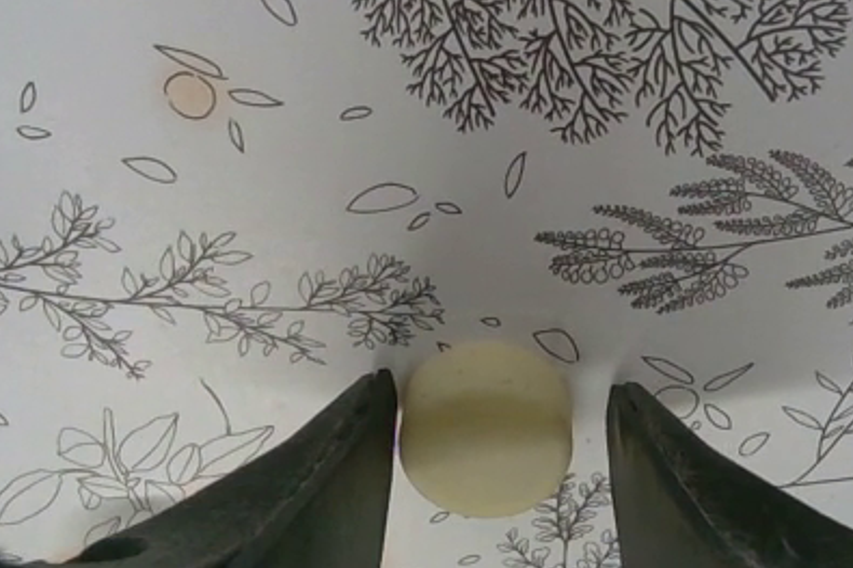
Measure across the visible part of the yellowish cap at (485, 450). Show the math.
True size ~ 3.1 cm
Opposite edges: (485, 342), (485, 517)
Size in pixels = 517 - 342 = 175 px
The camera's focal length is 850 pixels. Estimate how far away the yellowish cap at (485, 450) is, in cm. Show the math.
Distance = focal length * true size / size in pixels = 850 * 3.1 / 175 = 15.1 cm
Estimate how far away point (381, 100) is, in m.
0.13
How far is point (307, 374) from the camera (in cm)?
15.0
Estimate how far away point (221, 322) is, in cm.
14.5
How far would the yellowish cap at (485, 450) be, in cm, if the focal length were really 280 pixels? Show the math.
Distance = focal length * true size / size in pixels = 280 * 3.1 / 175 = 5.0 cm
